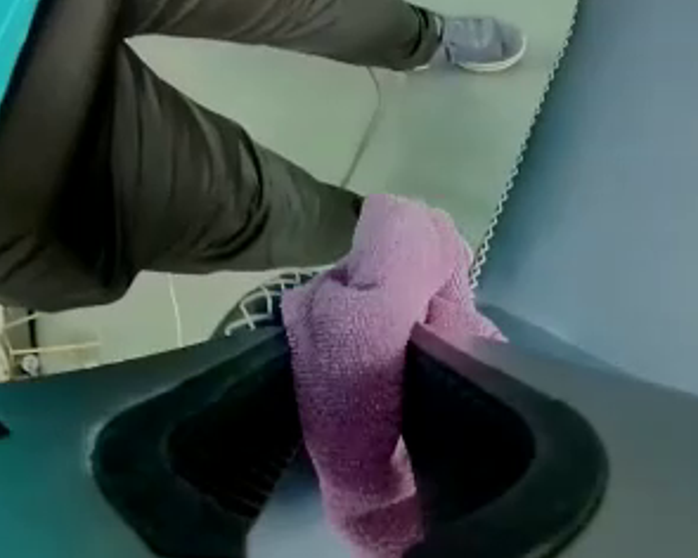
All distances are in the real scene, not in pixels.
From the spot at (178, 48) to the spot at (110, 79) it is one thousand one hundred forty-two millimetres.
In this image, the depth of the spot at (507, 292) is roughly two hundred eighty-nine millimetres.
The range from the camera to the spot at (110, 79) is one hundred ninety-nine millimetres.
